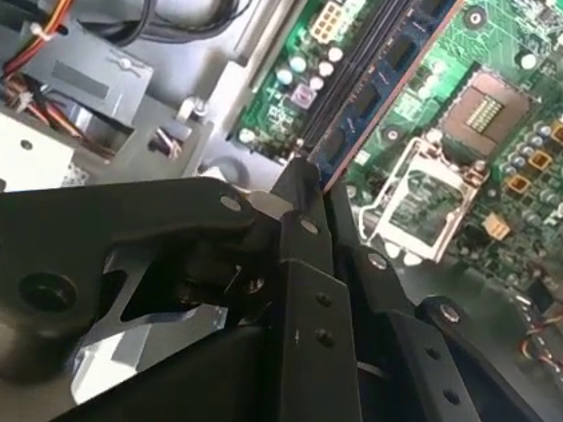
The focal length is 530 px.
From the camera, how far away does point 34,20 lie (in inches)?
9.28

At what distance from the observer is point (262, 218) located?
0.12m

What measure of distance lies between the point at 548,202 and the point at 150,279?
0.934 feet

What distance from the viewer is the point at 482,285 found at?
35.9 centimetres

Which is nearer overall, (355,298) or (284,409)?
(284,409)

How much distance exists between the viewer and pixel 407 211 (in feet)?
1.08

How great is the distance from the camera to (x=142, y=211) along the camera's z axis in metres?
0.09

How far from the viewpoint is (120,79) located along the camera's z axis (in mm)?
250

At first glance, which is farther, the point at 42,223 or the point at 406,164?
the point at 406,164

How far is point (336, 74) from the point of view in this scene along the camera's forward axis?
0.28 metres

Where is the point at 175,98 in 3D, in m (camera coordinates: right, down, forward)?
(-0.063, -0.067, 0.313)

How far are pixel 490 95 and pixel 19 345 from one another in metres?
0.28

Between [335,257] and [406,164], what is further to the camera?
[406,164]

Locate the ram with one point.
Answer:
[411,51]

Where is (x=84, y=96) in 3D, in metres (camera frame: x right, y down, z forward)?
(-0.095, -0.055, 0.255)

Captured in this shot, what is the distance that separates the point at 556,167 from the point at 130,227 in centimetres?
29.4

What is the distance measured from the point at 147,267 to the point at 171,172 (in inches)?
6.32

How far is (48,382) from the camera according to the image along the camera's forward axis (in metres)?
0.07
